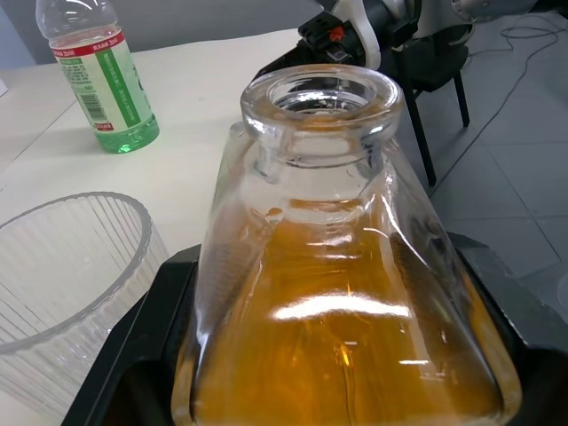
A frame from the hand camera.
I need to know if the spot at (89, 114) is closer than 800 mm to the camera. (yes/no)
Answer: yes
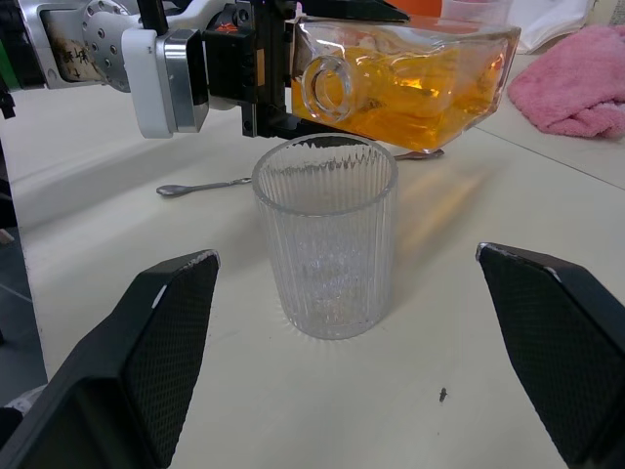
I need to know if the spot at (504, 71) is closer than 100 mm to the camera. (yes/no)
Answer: no
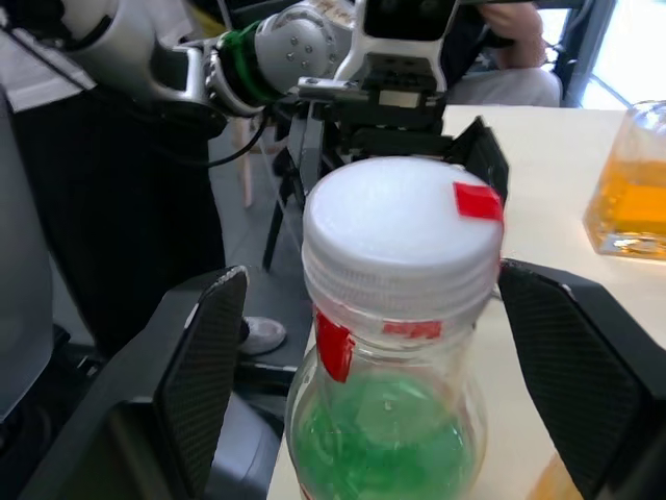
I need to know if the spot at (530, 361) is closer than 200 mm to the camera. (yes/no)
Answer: yes
